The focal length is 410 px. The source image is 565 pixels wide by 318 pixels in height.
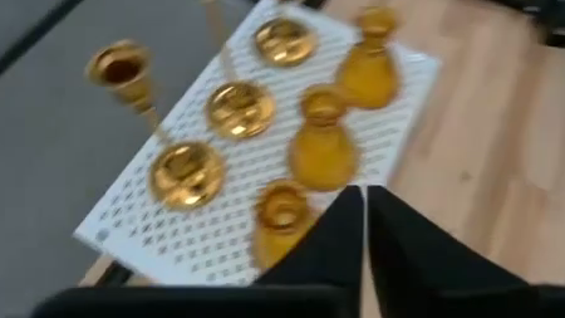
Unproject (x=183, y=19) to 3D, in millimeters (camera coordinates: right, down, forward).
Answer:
(-427, -613, 1813)

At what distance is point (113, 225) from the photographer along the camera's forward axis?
374mm

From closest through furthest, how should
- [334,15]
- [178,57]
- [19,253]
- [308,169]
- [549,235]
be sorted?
[308,169] → [549,235] → [334,15] → [19,253] → [178,57]

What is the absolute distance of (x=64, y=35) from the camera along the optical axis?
5.957ft

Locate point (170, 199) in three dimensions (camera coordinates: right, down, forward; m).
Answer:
(-0.097, 0.035, 0.373)

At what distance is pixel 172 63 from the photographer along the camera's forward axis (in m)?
1.707

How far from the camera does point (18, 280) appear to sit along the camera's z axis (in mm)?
1370

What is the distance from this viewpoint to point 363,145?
15.35 inches

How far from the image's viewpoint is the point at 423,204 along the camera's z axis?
504 millimetres

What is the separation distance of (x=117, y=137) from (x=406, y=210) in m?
1.618

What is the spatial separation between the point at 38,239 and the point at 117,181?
1.236 m

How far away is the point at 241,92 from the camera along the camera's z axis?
1.369 feet

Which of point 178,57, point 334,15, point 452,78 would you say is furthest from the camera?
point 178,57

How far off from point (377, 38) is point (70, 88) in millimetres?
1628

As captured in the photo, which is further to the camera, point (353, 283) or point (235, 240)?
point (235, 240)

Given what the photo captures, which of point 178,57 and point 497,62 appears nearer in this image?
point 497,62

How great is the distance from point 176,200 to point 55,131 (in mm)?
1446

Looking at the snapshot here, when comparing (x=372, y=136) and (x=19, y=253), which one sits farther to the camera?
(x=19, y=253)

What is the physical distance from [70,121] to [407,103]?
152.5 cm

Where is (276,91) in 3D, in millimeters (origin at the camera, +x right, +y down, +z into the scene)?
(-5, -71, 428)

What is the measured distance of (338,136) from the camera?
34.1 cm

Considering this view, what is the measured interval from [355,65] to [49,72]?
1698 mm

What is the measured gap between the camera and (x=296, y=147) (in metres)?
0.363
